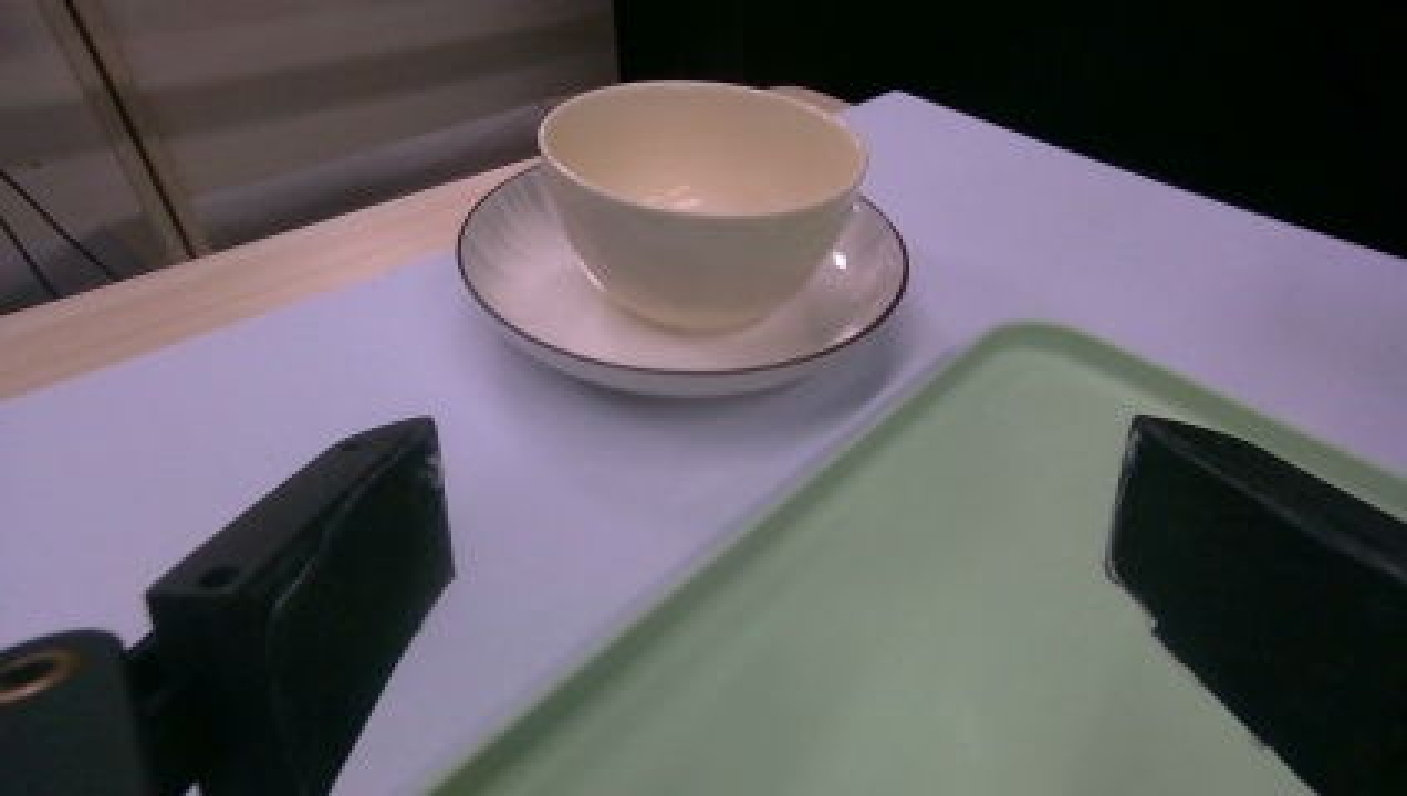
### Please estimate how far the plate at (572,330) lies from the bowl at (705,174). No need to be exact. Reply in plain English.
Going straight from the plate at (572,330) to the bowl at (705,174) covers 10 cm.

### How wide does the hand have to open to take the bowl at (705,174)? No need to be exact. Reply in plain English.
The estimated width of the bowl at (705,174) is 10 cm.

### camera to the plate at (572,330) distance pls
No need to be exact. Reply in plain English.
The camera is separated from the plate at (572,330) by 29 cm.

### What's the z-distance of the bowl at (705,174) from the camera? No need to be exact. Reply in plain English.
The distance from the camera to the bowl at (705,174) is 32 cm.

